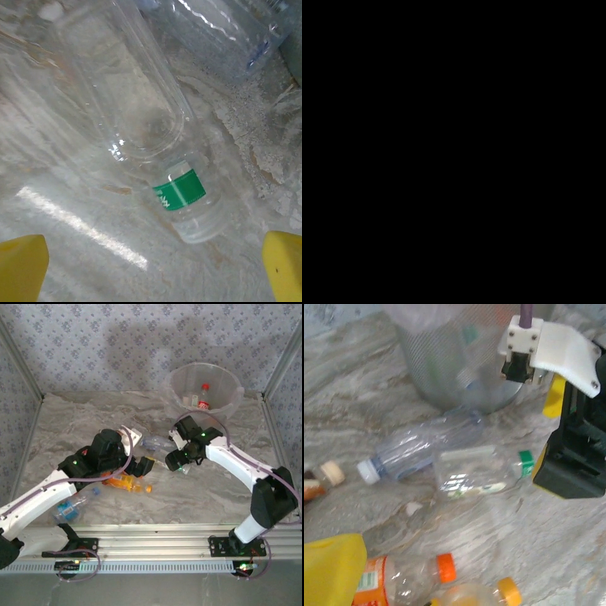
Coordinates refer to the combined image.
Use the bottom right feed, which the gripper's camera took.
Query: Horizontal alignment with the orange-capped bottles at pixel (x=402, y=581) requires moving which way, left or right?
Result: Left.
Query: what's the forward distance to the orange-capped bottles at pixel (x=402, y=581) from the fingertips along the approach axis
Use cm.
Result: Approx. 10.1cm.
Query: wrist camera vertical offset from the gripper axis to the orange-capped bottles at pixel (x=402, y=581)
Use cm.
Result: Down 15.3cm.
